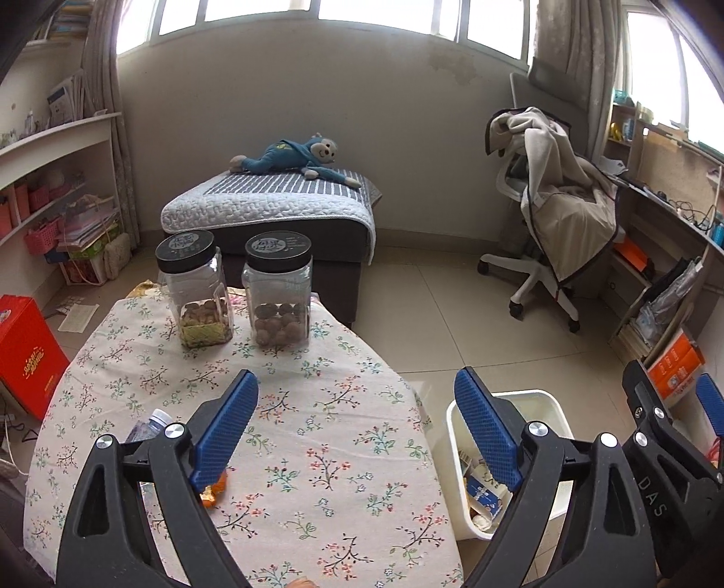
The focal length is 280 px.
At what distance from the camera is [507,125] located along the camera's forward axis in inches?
31.75

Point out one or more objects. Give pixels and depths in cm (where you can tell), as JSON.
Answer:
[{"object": "plush monkey", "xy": [289, 155], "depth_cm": 81.2}, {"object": "orange wrapper", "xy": [213, 490]}, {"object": "flowered tablecloth", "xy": [280, 407], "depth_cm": 33.8}, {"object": "clear plastic bottle", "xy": [149, 425]}]

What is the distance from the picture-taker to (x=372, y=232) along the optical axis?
636mm

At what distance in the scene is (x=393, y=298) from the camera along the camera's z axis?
100.3cm

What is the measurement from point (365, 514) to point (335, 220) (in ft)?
1.796

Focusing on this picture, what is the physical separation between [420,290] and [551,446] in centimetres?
103.1

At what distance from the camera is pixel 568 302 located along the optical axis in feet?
3.127

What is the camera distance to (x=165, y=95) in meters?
0.751

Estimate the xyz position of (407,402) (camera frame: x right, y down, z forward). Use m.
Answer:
(0.071, 0.144, 0.367)

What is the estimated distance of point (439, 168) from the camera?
1133mm

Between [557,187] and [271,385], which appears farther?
[557,187]

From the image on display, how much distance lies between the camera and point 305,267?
0.363m

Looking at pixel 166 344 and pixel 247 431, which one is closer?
pixel 247 431

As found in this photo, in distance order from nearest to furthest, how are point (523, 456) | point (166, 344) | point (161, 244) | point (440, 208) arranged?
point (523, 456) → point (161, 244) → point (166, 344) → point (440, 208)

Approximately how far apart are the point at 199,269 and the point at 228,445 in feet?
1.010

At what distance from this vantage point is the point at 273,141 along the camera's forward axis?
3.255 feet

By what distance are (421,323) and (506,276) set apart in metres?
0.657

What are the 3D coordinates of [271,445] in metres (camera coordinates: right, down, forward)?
(-0.102, 0.175, 0.292)
